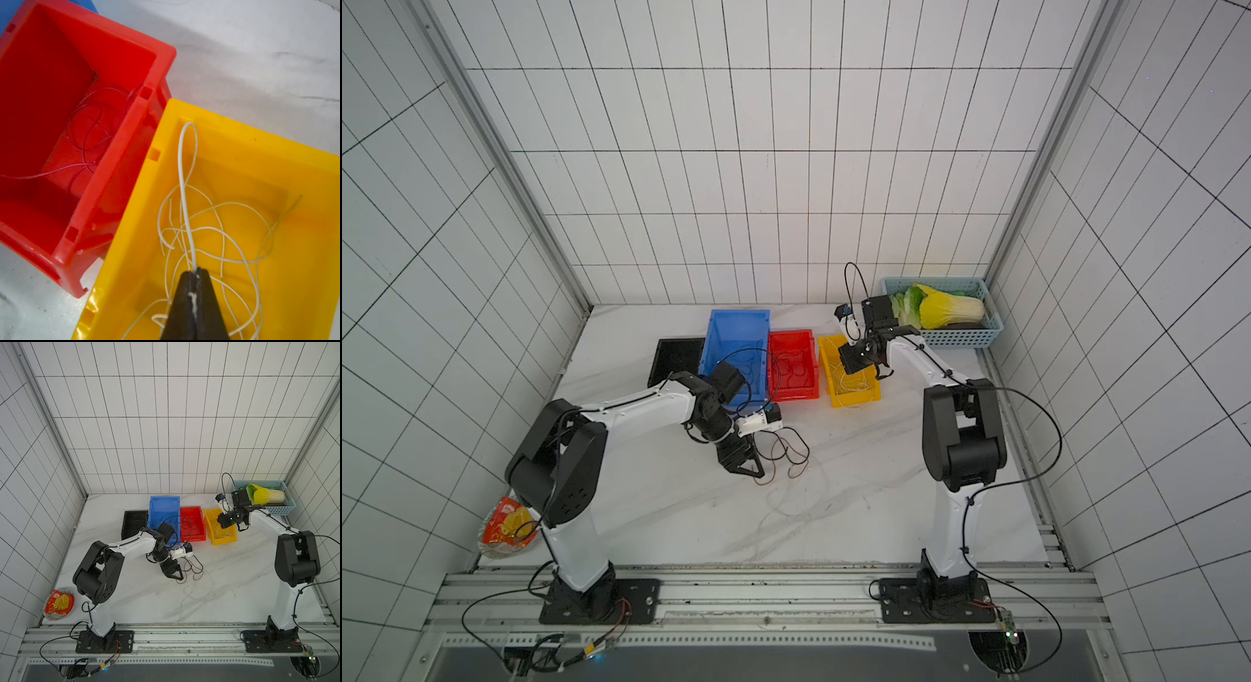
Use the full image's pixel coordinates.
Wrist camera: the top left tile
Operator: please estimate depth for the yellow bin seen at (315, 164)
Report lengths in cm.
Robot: about 9.8 cm
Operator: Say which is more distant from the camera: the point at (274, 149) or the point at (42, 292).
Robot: the point at (42, 292)
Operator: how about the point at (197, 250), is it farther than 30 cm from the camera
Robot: nope
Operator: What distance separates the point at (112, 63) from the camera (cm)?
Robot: about 17.8 cm
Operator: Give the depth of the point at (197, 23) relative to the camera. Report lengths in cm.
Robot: about 21.5 cm
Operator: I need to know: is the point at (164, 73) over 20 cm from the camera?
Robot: nope
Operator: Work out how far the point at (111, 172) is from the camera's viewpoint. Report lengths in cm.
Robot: about 12.1 cm
